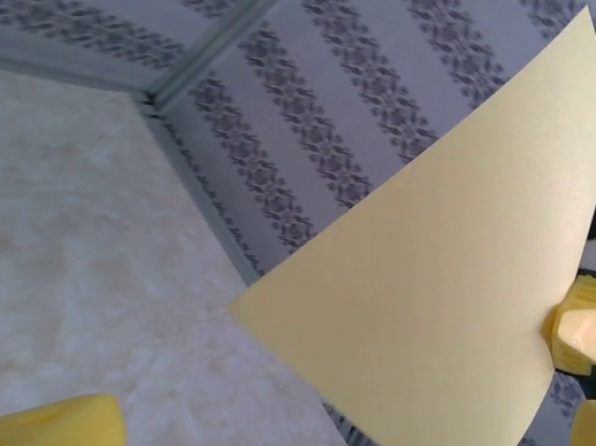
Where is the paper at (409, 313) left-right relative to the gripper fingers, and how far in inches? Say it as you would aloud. one inch to the right
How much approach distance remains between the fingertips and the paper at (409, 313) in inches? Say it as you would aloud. four inches
